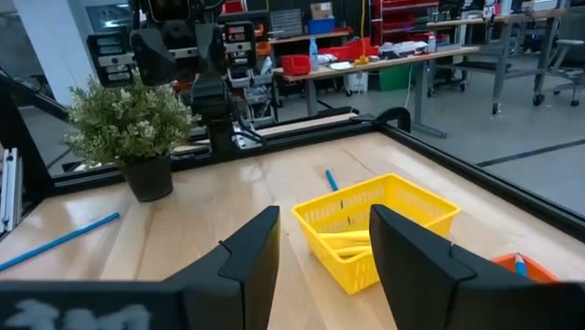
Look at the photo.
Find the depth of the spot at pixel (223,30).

0.377 meters from the camera.

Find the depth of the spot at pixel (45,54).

4.120 meters from the camera.

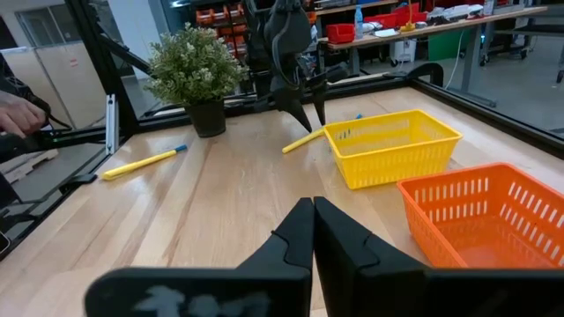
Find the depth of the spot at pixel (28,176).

2.849 meters from the camera.

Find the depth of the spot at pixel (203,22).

2.271 meters from the camera.

